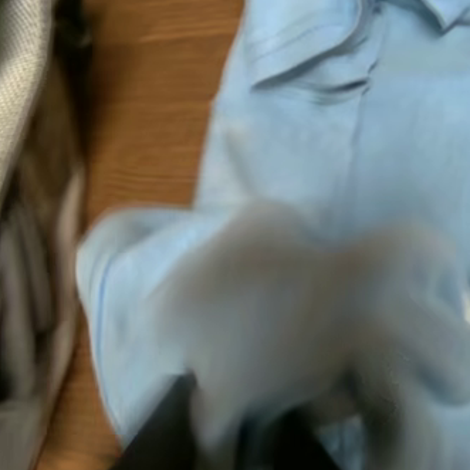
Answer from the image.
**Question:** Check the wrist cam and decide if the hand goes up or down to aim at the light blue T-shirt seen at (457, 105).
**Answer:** up

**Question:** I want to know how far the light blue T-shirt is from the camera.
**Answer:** ~0.184 meters

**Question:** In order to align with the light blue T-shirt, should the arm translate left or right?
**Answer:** right

